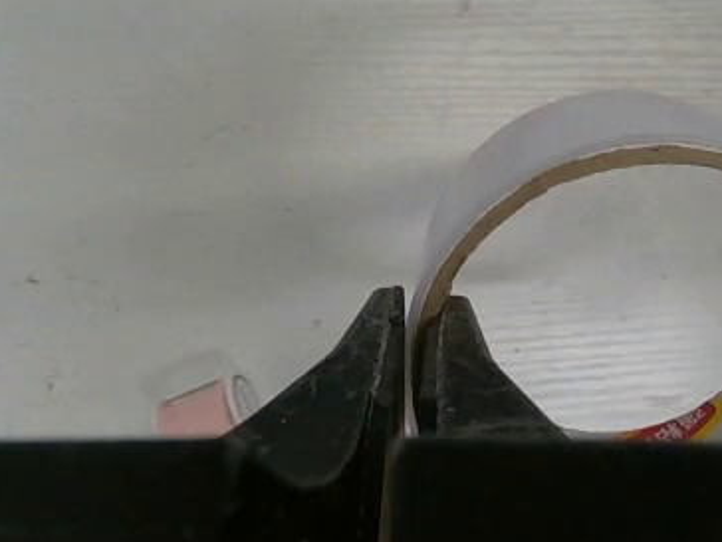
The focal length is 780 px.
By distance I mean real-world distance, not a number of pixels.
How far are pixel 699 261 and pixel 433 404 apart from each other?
0.659ft

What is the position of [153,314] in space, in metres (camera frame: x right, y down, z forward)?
(-0.069, 0.014, 0.272)

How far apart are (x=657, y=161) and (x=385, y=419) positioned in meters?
0.06

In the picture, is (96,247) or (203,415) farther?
(96,247)

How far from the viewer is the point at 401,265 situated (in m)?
0.27

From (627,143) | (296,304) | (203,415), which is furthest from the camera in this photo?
(296,304)

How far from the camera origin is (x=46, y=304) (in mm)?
274

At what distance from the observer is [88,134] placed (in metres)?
0.27

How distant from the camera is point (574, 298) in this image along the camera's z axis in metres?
0.27

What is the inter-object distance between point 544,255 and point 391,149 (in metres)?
0.06

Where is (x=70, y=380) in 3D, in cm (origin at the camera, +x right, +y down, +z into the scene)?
(-9.7, 3.6, 27.7)

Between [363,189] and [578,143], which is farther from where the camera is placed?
[363,189]

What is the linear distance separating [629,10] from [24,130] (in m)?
0.20

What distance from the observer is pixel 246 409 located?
0.896 ft

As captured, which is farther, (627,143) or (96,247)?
(96,247)

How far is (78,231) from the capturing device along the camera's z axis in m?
0.27

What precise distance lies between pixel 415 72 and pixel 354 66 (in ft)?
0.07

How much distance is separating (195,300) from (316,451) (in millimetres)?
201

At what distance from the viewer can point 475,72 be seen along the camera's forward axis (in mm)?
255

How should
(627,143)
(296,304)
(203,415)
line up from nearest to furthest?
(627,143) → (203,415) → (296,304)

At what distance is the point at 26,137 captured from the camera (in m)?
0.27

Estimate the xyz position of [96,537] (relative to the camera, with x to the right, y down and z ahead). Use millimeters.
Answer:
(-11, 11, 34)

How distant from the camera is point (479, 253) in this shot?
0.26 meters
